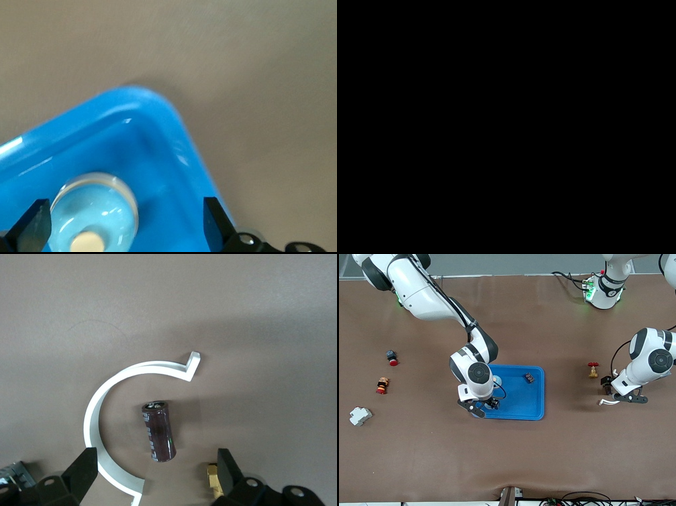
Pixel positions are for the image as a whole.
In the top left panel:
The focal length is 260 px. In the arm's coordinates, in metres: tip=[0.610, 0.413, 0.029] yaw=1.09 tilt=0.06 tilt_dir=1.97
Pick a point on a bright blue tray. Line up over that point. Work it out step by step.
Bright blue tray: at (156, 123)
Spot straight below the gripper: (127, 192)
Offset right in the image: about 0.019 m
Offset up in the image: about 0.050 m
Image right, in the arm's axes = (cos(yaw), sin(yaw)) = (cos(1.09), sin(1.09)) = (0.462, 0.887)
Image up, in the arm's axes = (-sin(yaw), cos(yaw)) = (-0.887, 0.462)
Move = offset right * image right + offset up * image up = 0.019 * (0.462, 0.887) + 0.050 * (-0.887, 0.462) = (-0.036, 0.040) m
Goal = tip + move = (0.610, 0.413) + (-0.036, 0.040) = (0.574, 0.453) m
Distance to move = sqrt((-0.036)^2 + 0.040^2) = 0.054 m
Lined up already (within 0.02 m)? 0.054 >= 0.02, so no
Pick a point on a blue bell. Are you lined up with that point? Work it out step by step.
Blue bell: at (92, 224)
Spot straight below the gripper: (127, 192)
Offset right in the image: about -0.021 m
Offset up in the image: about -0.011 m
Image right, in the arm's axes = (cos(yaw), sin(yaw)) = (cos(1.09), sin(1.09)) = (0.462, 0.887)
Image up, in the arm's axes = (-sin(yaw), cos(yaw)) = (-0.887, 0.462)
Move = offset right * image right + offset up * image up = -0.021 * (0.462, 0.887) + (-0.011) * (-0.887, 0.462) = (0.000, -0.024) m
Goal = tip + move = (0.610, 0.413) + (0.000, -0.024) = (0.610, 0.389) m
Distance to move = sqrt(0.000^2 + (-0.024)^2) = 0.024 m
Lined up (within 0.02 m)? 0.024 >= 0.02, so no
